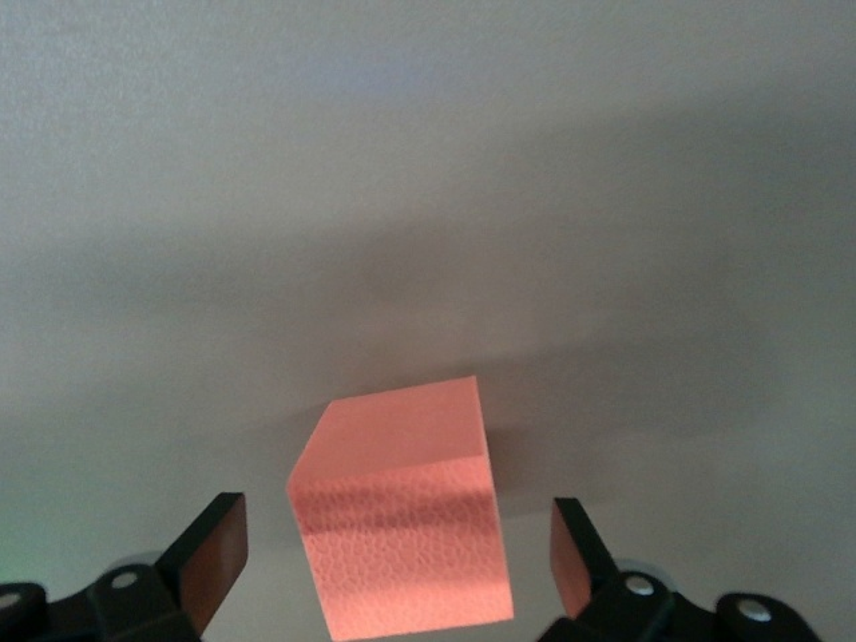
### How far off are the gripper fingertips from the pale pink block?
It measures 2.7 centimetres.

